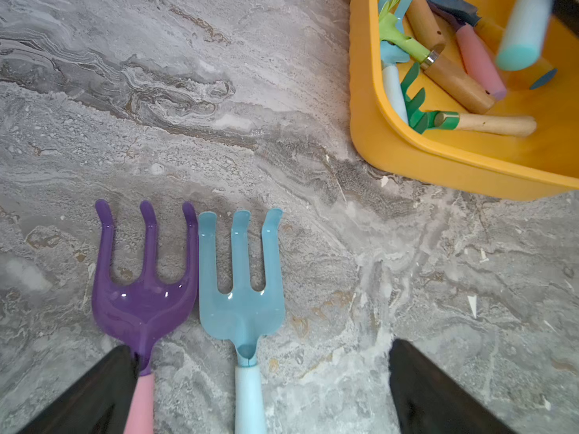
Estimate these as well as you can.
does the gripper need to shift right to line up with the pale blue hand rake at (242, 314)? No.
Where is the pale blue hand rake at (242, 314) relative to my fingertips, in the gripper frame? Left: 14 millimetres / down: 67 millimetres / forward: 76 millimetres.
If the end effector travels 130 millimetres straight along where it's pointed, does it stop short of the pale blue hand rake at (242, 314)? No.
